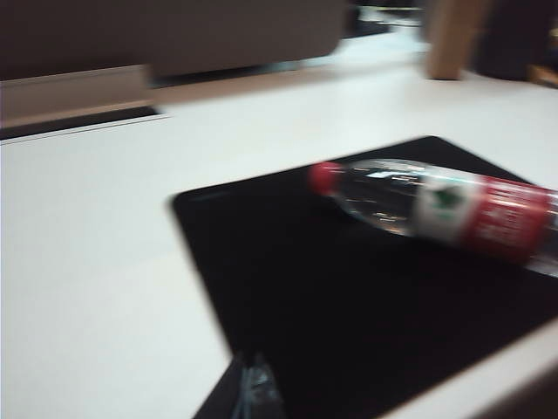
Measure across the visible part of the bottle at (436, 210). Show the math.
Actual size ≈ 5.7 cm
Opposite edges: (429, 237), (448, 168)
Size in pixels = √((448 - 429)² + (237 - 168)²) = 72 px
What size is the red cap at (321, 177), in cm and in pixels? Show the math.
Actual size ≈ 3.0 cm
Opposite edges: (317, 193), (327, 161)
Size in pixels = √((327 - 317)² + (193 - 161)²) = 34 px
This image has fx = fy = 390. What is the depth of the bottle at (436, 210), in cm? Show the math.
Depth = focal length · actual size / size in pixels = 390 · 5.7 / 72 = 30.9 cm
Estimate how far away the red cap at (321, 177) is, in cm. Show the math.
Depth = focal length · actual size / size in pixels = 390 · 3.0 / 34 = 34.4 cm
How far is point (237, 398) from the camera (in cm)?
8.4
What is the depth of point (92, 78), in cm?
61.2
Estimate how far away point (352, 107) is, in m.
0.63
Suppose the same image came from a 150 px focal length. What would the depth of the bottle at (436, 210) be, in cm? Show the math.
Depth = focal length · actual size / size in pixels = 150 · 5.7 / 72 = 11.9 cm
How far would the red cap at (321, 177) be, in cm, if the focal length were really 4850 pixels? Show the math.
Depth = focal length · actual size / size in pixels = 4850 · 3.0 / 34 = 427.9 cm
